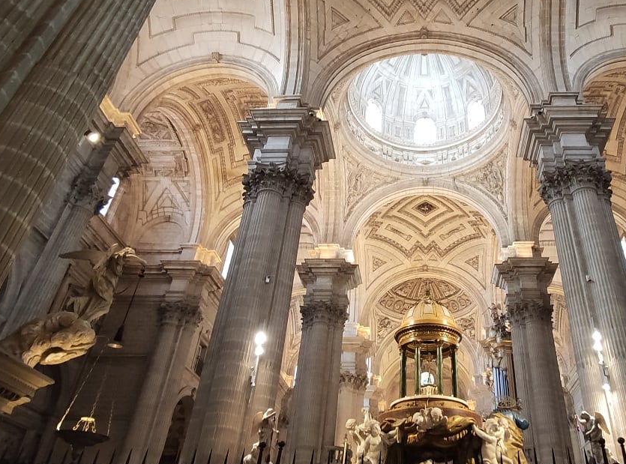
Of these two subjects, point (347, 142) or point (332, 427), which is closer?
point (332, 427)

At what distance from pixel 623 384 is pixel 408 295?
2112 centimetres

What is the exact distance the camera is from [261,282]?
12591 mm

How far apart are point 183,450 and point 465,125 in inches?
693

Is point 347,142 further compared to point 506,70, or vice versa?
point 347,142

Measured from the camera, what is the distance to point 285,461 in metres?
16.9

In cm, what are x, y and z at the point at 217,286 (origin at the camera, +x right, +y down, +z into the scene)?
(-314, 181, 2240)

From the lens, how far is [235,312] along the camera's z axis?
12.2 m

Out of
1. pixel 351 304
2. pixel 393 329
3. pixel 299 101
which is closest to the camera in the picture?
pixel 299 101

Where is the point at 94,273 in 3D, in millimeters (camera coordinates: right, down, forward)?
(-2116, 382, 6665)

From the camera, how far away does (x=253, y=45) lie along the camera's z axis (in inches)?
679

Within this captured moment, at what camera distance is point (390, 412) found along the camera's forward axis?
11106mm

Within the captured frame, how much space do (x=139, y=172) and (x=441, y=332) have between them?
1315cm

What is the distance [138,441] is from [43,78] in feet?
46.2

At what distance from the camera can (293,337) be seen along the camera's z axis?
31.4 metres

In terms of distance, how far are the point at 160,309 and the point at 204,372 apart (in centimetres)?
971

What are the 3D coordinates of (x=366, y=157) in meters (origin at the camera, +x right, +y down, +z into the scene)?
(2.11, -2.85, 23.56)

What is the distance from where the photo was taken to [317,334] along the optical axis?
64.2 ft

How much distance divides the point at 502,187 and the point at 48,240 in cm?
1472

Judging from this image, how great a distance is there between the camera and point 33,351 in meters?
6.27

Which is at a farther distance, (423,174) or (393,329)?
(393,329)

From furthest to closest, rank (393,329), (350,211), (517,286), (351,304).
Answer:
(393,329), (351,304), (350,211), (517,286)

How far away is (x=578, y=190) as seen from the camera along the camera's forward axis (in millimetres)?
13138
